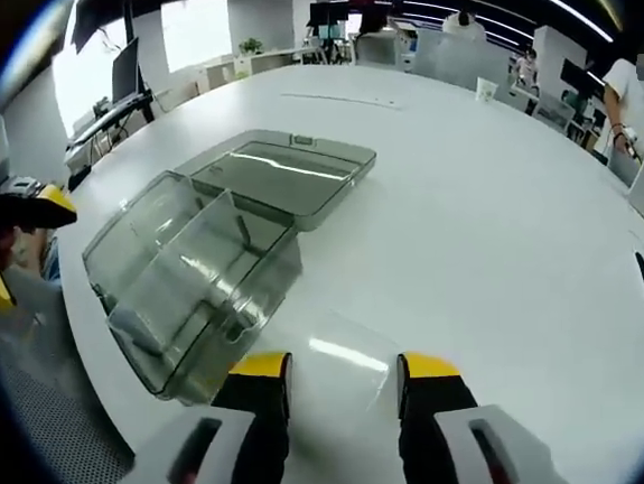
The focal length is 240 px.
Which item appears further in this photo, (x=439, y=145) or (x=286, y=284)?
(x=439, y=145)

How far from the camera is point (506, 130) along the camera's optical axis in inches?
14.44

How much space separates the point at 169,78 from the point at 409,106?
15.762 ft

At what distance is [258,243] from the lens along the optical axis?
0.170 metres

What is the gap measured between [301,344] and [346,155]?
0.169m

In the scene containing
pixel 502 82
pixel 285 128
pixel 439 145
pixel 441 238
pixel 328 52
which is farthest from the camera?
pixel 328 52

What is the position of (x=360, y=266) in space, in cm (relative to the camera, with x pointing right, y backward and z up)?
(2.6, -15.9, -1.6)

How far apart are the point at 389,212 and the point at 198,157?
199 millimetres

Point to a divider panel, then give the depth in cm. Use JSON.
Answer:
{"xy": [220, 236], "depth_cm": 14.9}

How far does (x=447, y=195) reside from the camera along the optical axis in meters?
0.205

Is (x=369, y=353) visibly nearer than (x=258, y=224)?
Yes

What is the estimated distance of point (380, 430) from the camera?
0.090 m

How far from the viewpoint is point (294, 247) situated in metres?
0.131

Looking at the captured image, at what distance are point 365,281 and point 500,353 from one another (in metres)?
0.105

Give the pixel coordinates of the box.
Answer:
[189,279]

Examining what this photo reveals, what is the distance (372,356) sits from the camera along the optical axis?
0.118 metres

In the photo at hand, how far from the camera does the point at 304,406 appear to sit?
10.3 cm

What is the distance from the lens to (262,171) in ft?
0.679

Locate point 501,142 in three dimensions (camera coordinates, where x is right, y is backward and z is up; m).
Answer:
(0.321, -0.310, 0.185)
